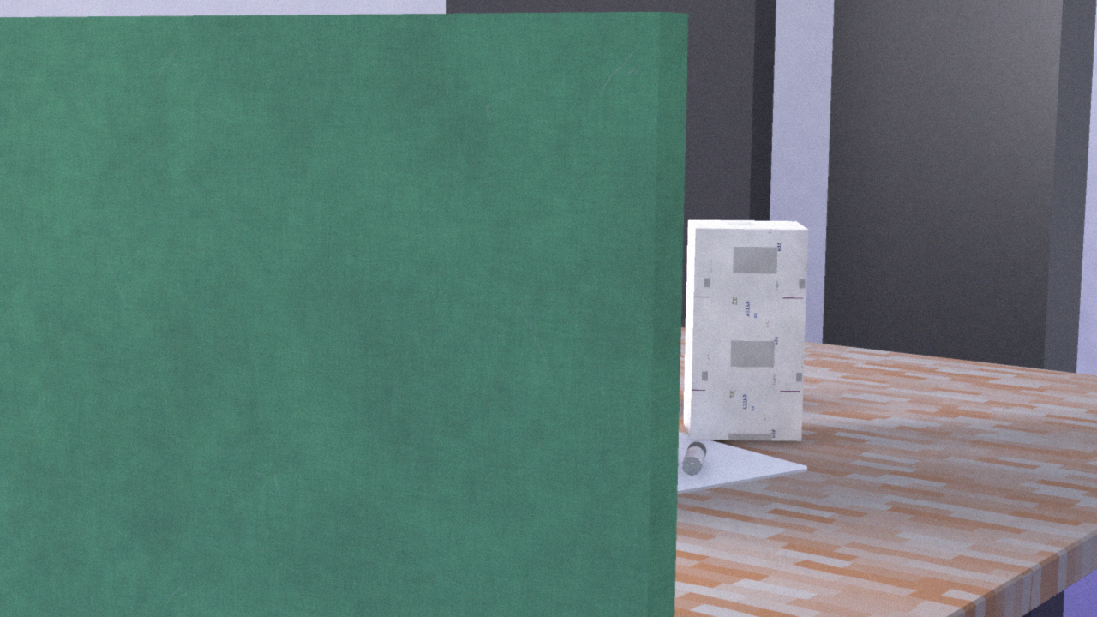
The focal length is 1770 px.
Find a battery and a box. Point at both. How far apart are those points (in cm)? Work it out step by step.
Battery: pixel (694, 458), depth ~ 126.7 cm
Box: pixel (745, 330), depth ~ 137.6 cm
Gap across the image ~ 10.3 cm
Depth gap = 137.6 - 126.7 = 10.9 cm
Distance = sqrt(gap across the image**2 + depth gap**2) = sqrt(10.3**2 + 10.9**2) = 15.0 cm
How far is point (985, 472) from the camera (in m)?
1.300
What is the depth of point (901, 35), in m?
2.944
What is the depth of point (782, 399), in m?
1.383
